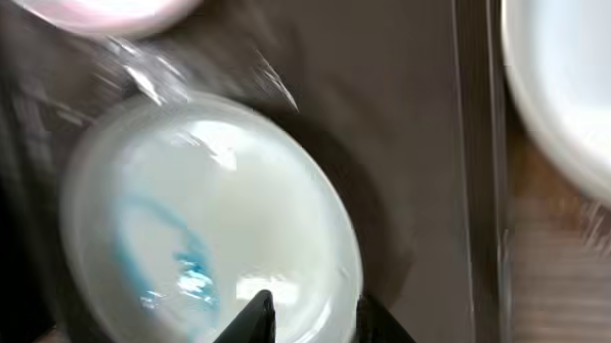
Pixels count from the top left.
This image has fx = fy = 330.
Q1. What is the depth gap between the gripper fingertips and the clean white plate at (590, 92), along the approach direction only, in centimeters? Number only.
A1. 5.4

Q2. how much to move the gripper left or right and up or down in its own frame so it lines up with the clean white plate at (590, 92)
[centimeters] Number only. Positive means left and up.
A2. (-10.2, 5.1)

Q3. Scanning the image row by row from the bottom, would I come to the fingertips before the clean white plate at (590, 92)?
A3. yes

